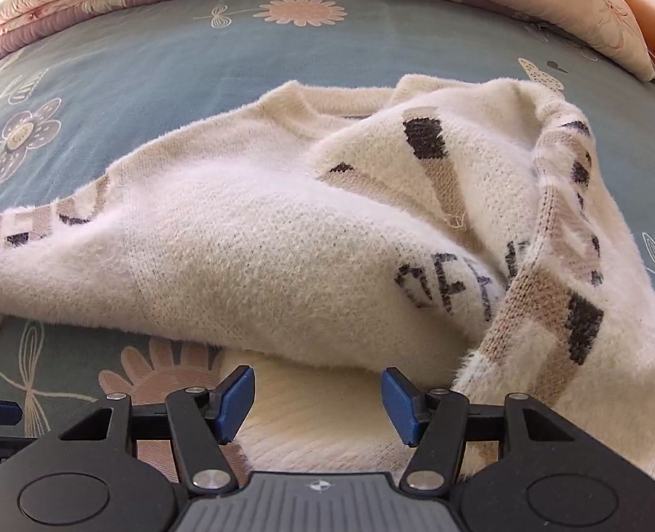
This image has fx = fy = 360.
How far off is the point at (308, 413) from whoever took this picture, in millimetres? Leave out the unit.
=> 194
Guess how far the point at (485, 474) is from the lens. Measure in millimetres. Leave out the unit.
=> 54
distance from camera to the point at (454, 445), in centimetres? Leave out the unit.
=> 6.6
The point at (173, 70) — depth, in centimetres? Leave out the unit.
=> 38.8
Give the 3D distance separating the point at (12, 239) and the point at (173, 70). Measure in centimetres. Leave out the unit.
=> 30.1
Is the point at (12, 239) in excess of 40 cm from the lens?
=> No
